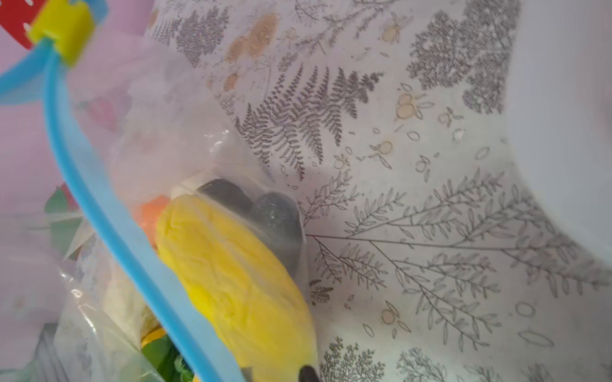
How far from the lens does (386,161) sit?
0.206 metres

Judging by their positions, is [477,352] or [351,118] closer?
[477,352]

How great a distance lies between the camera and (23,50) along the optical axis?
496 mm

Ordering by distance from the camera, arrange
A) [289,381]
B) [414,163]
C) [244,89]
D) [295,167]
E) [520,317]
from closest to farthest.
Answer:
[289,381]
[520,317]
[414,163]
[295,167]
[244,89]

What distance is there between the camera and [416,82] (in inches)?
8.19

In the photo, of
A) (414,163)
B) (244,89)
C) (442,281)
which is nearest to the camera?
(442,281)

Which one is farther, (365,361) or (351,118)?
(351,118)

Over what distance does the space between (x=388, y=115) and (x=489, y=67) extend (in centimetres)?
5.7

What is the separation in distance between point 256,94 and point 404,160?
0.173m

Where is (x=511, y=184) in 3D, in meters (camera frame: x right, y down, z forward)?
(0.099, -0.002, 0.162)

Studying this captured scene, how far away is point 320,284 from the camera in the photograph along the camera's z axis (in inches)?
8.24

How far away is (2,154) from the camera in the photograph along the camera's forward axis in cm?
48.1

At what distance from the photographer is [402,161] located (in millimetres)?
199

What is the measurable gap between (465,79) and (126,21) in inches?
26.63

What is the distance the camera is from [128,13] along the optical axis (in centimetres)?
61.6

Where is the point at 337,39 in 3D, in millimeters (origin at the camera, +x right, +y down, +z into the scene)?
(24, -114, 260)

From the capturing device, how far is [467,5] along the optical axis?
20.1 cm

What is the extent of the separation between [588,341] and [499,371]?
0.113ft

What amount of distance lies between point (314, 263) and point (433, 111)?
117 millimetres

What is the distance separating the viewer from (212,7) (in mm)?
423

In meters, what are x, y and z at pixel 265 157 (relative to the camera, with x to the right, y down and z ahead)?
(-0.037, -0.028, 0.278)

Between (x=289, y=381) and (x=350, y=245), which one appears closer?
(x=289, y=381)

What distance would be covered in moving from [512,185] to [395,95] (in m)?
0.088
